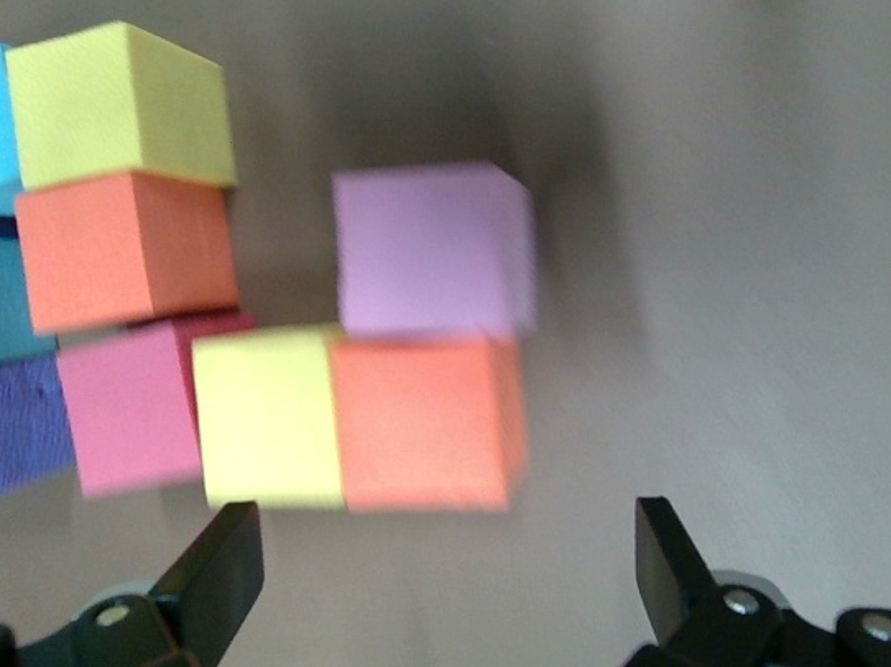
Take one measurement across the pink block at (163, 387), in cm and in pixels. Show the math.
Physical span ≈ 6.3 cm
Edge pixels: (152, 324), (180, 479)
Span in pixels = √((180 - 152)² + (479 - 324)²) = 158 px
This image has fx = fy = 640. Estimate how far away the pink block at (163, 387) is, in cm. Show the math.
Depth = focal length · physical span / span in pixels = 640 · 6.3 / 158 = 25.5 cm
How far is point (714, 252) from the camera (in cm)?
26.8
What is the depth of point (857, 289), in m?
0.257
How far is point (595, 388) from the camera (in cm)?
27.9
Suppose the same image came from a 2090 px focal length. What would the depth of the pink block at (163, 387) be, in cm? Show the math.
Depth = focal length · physical span / span in pixels = 2090 · 6.3 / 158 = 83.3 cm
